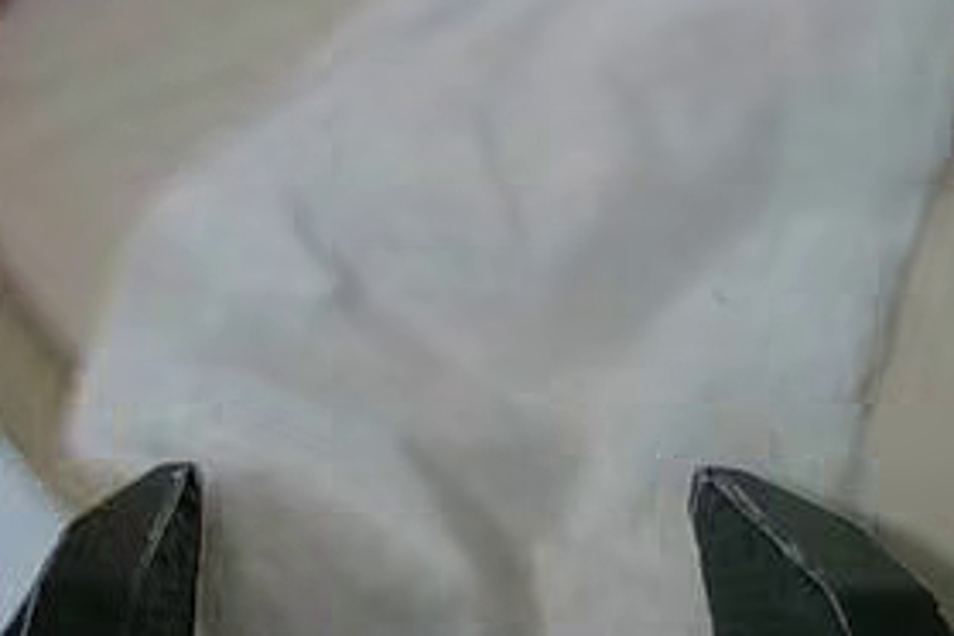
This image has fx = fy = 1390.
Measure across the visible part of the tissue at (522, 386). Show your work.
True size ≈ 7.4 cm
Opposite edges: (102, 305), (858, 452)
Size in pixels = √((858 − 102)² + (452 − 305)²) = 770 px
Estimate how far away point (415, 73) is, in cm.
13.6
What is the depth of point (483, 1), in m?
0.138
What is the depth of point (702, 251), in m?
0.121
